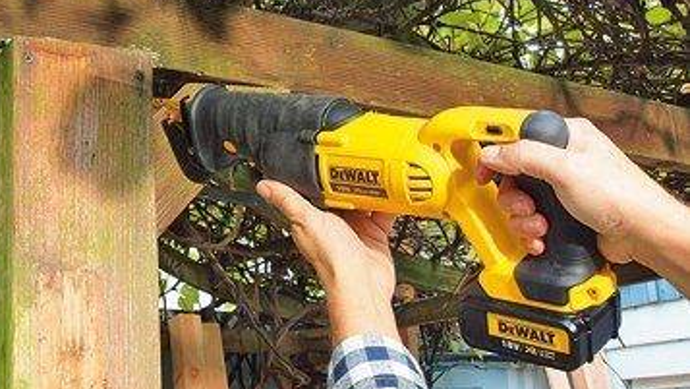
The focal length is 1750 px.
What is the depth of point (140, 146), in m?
1.682
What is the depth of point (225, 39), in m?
1.816
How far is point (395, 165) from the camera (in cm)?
142.3
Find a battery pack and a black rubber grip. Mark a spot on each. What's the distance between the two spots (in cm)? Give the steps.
Battery pack: pixel (536, 329), depth: about 141.5 cm
Black rubber grip: pixel (561, 227), depth: about 138.4 cm
Difference in the image plane: about 8.5 cm
Depth difference = 141.5 - 138.4 = 3.1 cm
Distance = sqrt(difference in the image plane^2 + depth difference^2) = sqrt(8.5^2 + 3.1^2) = 9.0 cm
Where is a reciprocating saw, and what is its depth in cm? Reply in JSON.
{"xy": [424, 186], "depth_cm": 141.9}
